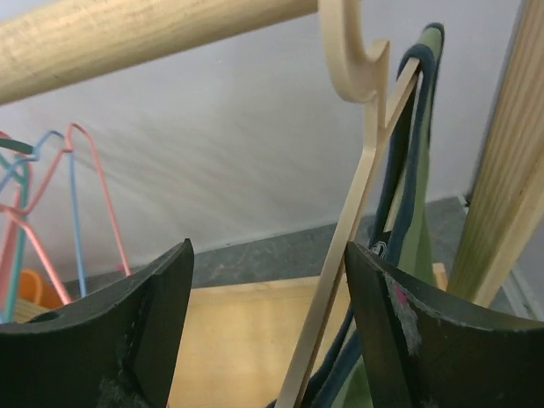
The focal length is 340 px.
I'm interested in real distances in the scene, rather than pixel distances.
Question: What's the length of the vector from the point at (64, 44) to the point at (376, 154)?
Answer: About 12.8 cm.

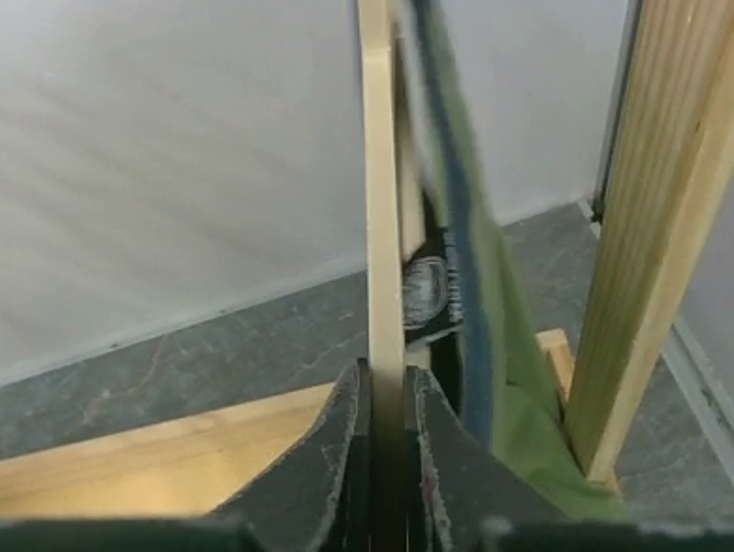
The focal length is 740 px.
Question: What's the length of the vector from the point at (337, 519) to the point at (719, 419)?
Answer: About 62.5 cm.

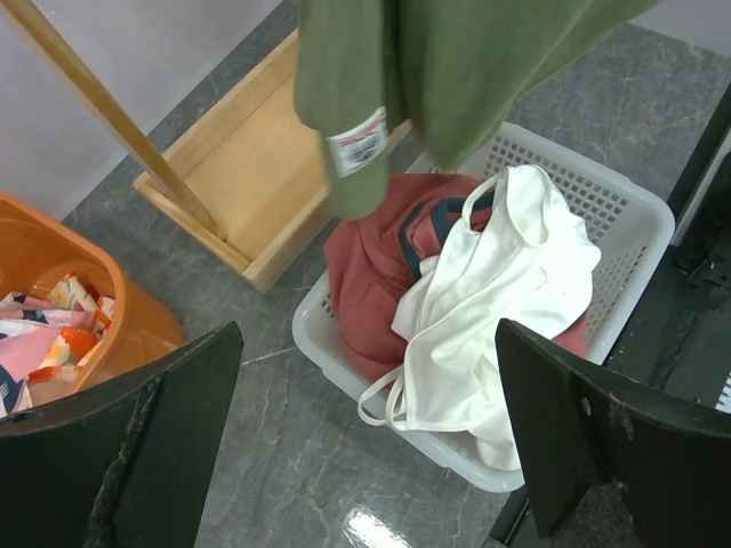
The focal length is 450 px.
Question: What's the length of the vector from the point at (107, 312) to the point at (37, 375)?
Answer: About 13.0 cm.

